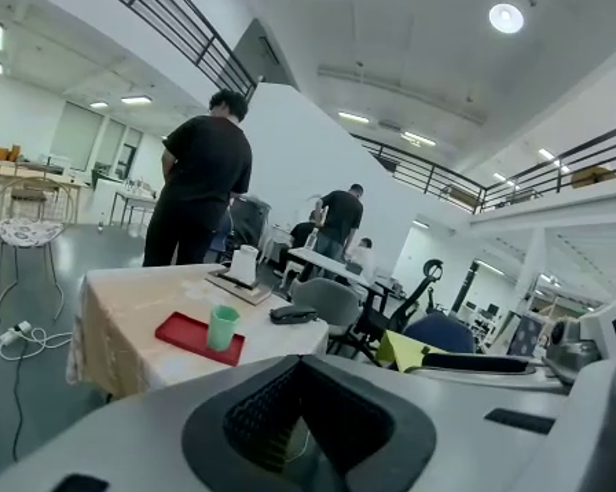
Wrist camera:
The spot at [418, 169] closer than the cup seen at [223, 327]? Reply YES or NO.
NO
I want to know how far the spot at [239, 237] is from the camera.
about 2.87 meters
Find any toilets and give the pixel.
no toilets in view
